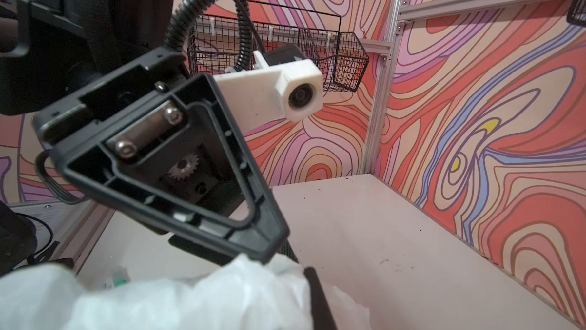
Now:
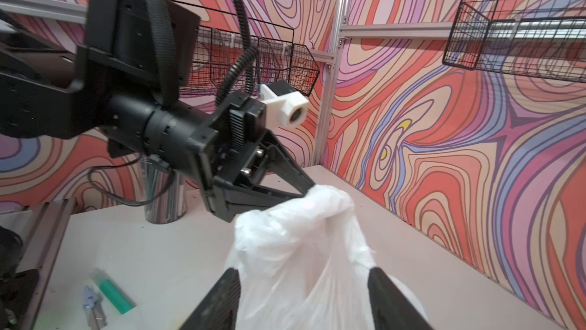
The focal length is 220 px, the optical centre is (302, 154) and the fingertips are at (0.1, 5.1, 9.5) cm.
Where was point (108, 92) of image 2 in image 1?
[73, 65]
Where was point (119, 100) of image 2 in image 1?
[80, 73]
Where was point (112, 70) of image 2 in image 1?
[68, 35]
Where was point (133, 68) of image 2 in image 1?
[79, 27]
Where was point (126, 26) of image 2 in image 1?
out of view
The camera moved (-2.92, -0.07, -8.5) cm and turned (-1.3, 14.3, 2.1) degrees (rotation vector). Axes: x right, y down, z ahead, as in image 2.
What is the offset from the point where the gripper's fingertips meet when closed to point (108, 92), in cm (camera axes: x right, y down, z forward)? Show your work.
Same point in image 1: (73, 65)
Lens distortion: small
With the camera's turn undone = (73, 65) rotated by (1.3, -14.3, -2.1) degrees = (-96, 34)
Shift in x = -96 - 108 = -204 px
Pixels from centre = -96 - 302 = -398 px
Depth = (focal length * move right - pixels from centre * move ahead) / shift = (220 * (-2.92) - (-398) * (-8.5)) / (-204) = (-642.4 - 3383) / (-204) = -4025.4 / (-204) = 19.7 cm
Right of the camera ~ -17.3 cm
Down from the camera ~ -5.1 cm
From the fingertips = (right, down, depth) - fingertips = (-17.3, -5.1, 19.7) - (0.1, 5.1, 9.5) = (-17.4, -10.2, 10.2) cm
Between the fingers? no
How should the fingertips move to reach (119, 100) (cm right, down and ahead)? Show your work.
Same point in image 1: (80, 73)
Lens distortion: small
With the camera's turn undone = (80, 73) rotated by (1.3, -14.3, -2.1) degrees = (-81, 47)
Shift in x = -81 - 119 = -200 px
Pixels from centre = -81 - 302 = -383 px
Depth = (focal length * move right - pixels from centre * move ahead) / shift = (220 * (-2.92) - (-383) * (-8.5)) / (-200) = (-642.4 - 3255.5) / (-200) = -3897.9 / (-200) = 19.5 cm
Right of the camera ~ -16.2 cm
Down from the camera ~ -4.5 cm
From the fingertips = (right, down, depth) - fingertips = (-16.2, -4.5, 19.5) - (0.1, 5.1, 9.5) = (-16.3, -9.6, 10.0) cm
Between the fingers? no
